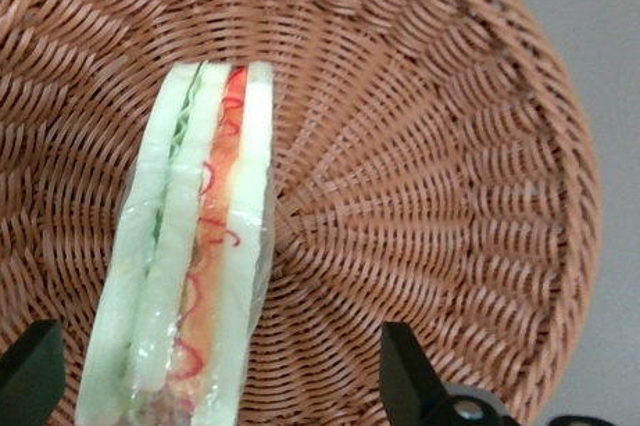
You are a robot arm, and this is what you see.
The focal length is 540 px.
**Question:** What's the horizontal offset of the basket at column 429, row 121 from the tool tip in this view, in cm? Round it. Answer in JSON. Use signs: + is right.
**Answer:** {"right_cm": 9}

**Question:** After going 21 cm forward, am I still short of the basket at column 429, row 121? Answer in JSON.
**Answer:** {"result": false}

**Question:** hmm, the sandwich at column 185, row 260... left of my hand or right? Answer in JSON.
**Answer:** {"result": "left"}

